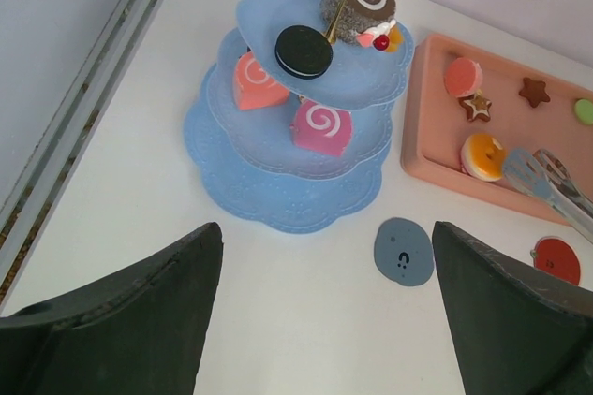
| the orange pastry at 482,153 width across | 6.2cm. |
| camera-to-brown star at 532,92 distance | 63.8cm. |
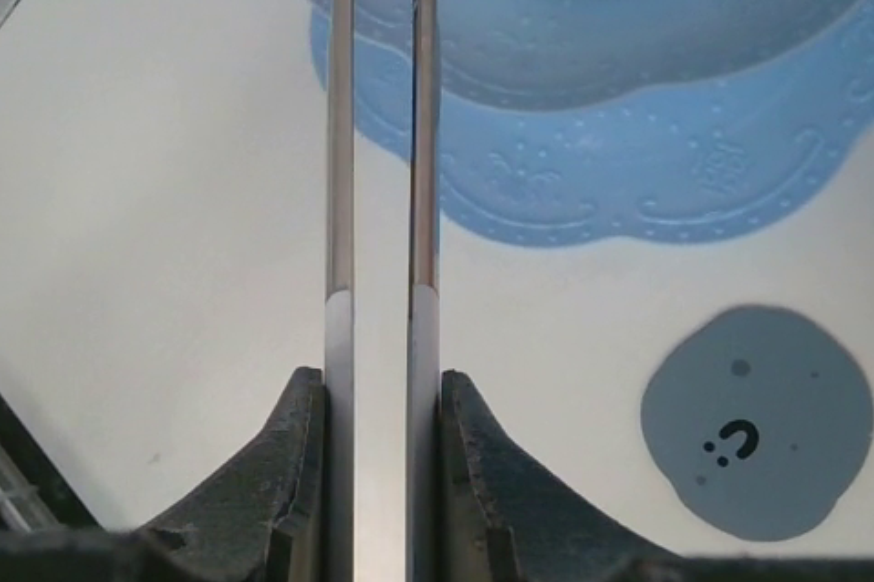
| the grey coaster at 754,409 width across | 8.1cm. |
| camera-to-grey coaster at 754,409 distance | 30.7cm. |
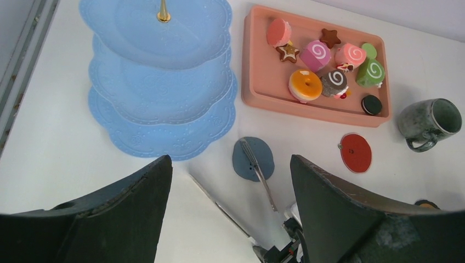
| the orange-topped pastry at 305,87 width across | 6.9cm. |
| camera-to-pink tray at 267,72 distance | 49.6cm. |
